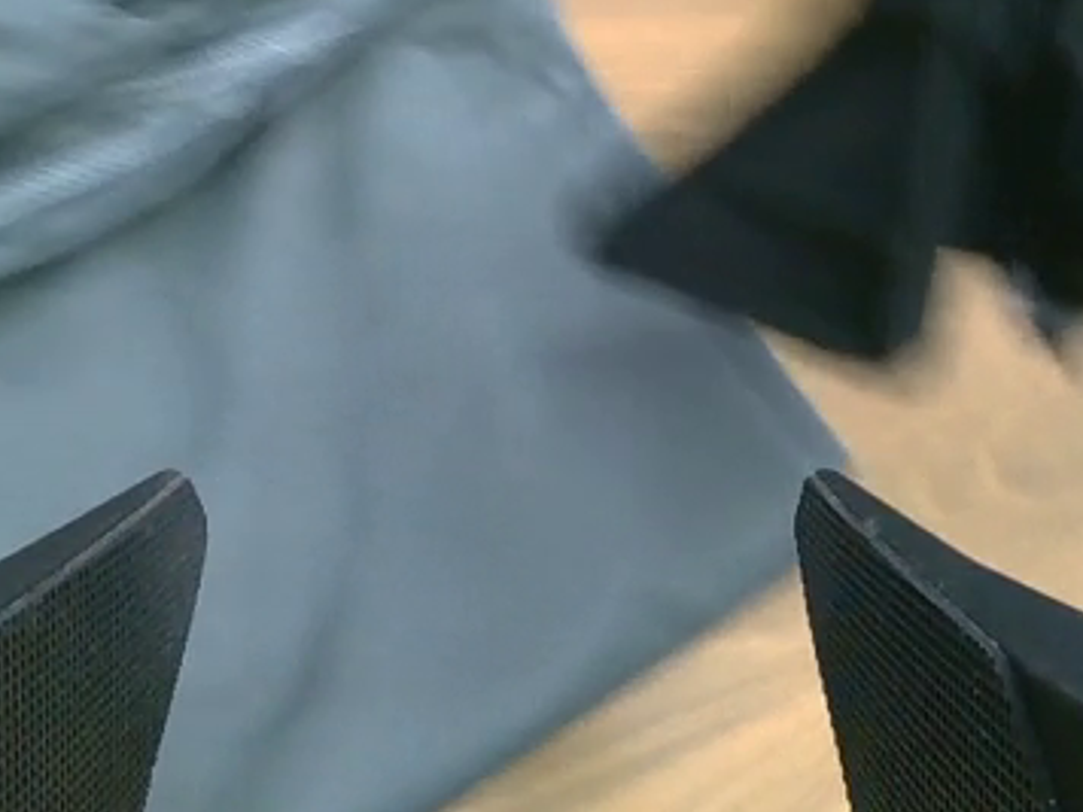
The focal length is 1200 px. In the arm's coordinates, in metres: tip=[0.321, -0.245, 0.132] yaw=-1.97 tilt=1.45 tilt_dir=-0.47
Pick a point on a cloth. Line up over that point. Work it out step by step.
Cloth: pixel (80, 111)
Spot straight below the gripper: (250, 721)
Error right in the picture ≈ -0.059 m
Error up in the picture ≈ 0.137 m
Picture right, in the arm's axes = (cos(yaw), sin(yaw)) = (cos(-1.97), sin(-1.97)) = (-0.389, -0.921)
Picture up, in the arm's axes = (-sin(yaw), cos(yaw)) = (0.921, -0.389)
Move = error right × picture right + error up × picture up = -0.059 × (-0.389, -0.921) + 0.137 × (0.921, -0.389) = (0.149, 0.001) m
Goal = tip + move = (0.321, -0.245) + (0.149, 0.001) = (0.470, -0.244) m
Distance to move = √(0.149² + 0.001²) = 0.149 m
Lined up before the move (within 0.02 m)? 0.149 ≥ 0.02, so no
